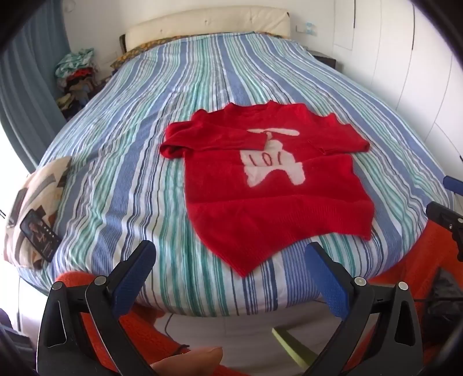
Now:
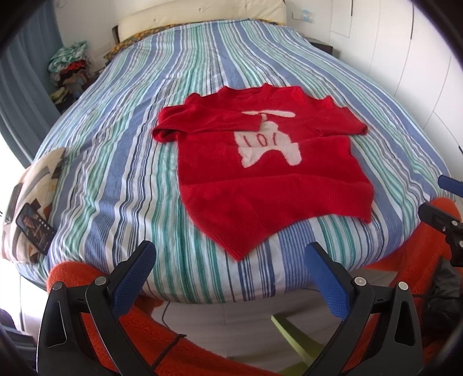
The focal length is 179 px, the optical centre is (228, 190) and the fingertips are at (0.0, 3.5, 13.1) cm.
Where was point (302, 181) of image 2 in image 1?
[305, 201]
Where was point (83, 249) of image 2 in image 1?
[89, 261]
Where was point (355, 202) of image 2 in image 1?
[356, 220]
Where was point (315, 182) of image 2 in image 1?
[319, 202]
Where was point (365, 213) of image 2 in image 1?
[365, 231]
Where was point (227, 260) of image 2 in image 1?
[232, 277]
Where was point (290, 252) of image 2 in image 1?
[292, 269]
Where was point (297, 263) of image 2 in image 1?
[298, 279]
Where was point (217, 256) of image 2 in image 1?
[222, 272]
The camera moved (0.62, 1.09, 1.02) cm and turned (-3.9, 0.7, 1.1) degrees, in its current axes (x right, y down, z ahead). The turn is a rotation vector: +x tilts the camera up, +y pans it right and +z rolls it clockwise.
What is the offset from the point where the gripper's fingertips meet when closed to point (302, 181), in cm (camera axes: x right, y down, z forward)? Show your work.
Same point in image 1: (305, 201)
Lens distortion: small
Without the rotation = (305, 201) rotated by (3.9, -0.7, -1.1) degrees = (302, 187)
Parallax in y = 187 - 181 = 6 px, too small to triangulate
Depth ~ 25.0 cm
Right of the camera ~ 10.9 cm
Down from the camera ~ -1.3 cm
From the fingertips = (right, down, depth) - fingertips = (10.9, -1.3, 25.0) - (0.0, 3.5, 13.1) = (10.9, -4.8, 11.9) cm
Between the fingers? no
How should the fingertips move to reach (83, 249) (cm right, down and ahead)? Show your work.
Same point in image 1: (89, 261)
Lens distortion: too large to triangulate
Depth ~ 21.1 cm
Right of the camera ~ -24.2 cm
Down from the camera ~ 9.8 cm
From the fingertips = (right, down, depth) - fingertips = (-24.2, 9.8, 21.1) - (0.0, 3.5, 13.1) = (-24.2, 6.3, 8.0) cm
Between the fingers? no
